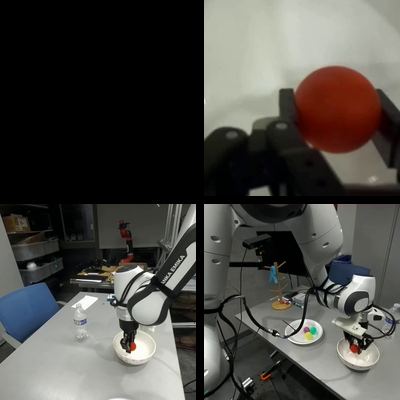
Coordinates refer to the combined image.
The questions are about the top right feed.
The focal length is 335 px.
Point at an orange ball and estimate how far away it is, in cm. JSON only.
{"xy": [338, 109], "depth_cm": 14.6}
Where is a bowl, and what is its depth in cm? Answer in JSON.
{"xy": [229, 34], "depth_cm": 20.1}
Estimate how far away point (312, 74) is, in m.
0.162
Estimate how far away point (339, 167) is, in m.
0.211
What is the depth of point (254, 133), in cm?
13.0
